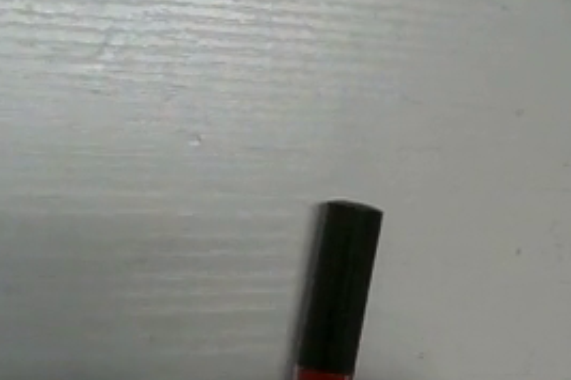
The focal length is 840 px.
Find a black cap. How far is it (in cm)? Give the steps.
Location: (349, 225)
Edge pixels: (324, 369), (353, 203)
Apparent span = √((353 - 324)² + (369 - 203)²) = 169 px
True span ≈ 3.8 cm
Depth = focal length × true span / apparent span = 840 × 3.8 / 169 = 18.9 cm
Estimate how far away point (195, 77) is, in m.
0.179
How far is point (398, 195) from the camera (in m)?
0.201
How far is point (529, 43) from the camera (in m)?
0.204
